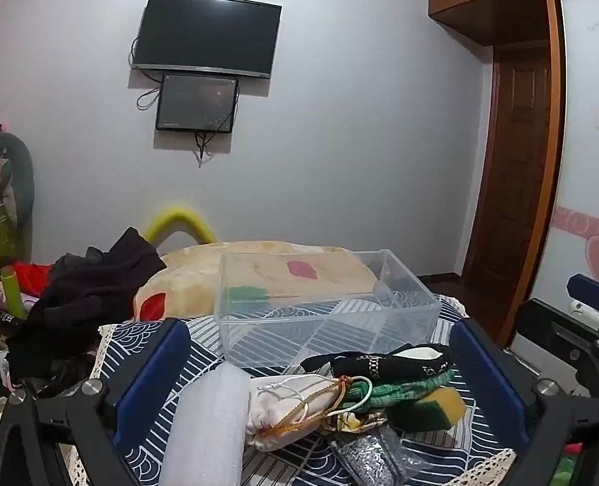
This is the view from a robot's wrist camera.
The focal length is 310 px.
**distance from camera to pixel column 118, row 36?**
1142 mm

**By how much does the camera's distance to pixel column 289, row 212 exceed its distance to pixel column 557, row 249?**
734 mm

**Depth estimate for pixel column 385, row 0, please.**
1494 mm

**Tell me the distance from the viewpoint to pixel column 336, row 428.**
236 mm

